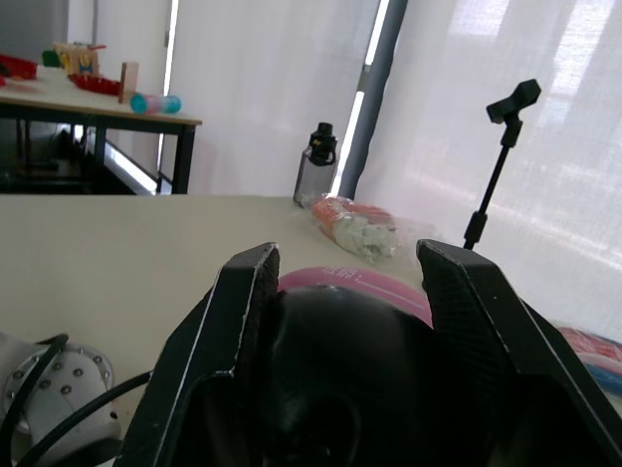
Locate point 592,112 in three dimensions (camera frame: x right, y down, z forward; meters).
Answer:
(0.548, -0.236, 0.744)

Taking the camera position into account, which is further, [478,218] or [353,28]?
[353,28]

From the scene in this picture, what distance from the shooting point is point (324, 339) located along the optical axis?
0.069 metres

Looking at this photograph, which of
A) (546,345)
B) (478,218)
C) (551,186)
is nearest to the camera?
(546,345)

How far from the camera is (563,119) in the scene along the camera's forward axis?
781 mm

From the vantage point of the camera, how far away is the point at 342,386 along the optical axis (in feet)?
0.205

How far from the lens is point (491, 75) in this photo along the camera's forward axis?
883 mm

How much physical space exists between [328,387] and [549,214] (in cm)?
89.8

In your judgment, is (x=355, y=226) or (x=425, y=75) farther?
(x=425, y=75)

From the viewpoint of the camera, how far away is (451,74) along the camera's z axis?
0.954 metres

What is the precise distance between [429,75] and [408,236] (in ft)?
1.654

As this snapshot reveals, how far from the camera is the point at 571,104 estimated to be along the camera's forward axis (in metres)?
0.769

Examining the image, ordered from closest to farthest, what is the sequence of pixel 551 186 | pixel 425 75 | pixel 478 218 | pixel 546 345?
pixel 546 345 → pixel 478 218 → pixel 551 186 → pixel 425 75

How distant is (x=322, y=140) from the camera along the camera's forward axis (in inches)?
37.00

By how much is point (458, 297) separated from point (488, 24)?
1.022m

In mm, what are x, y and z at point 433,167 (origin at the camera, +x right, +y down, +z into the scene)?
(316, -170, 1002)

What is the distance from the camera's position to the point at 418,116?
3.376ft

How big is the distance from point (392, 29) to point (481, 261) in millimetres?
1147

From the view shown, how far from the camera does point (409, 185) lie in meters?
1.059

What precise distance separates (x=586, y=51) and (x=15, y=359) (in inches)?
38.68

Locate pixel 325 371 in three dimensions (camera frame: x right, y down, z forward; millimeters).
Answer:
(2, 23, 64)

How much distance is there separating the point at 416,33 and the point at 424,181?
39.5 centimetres
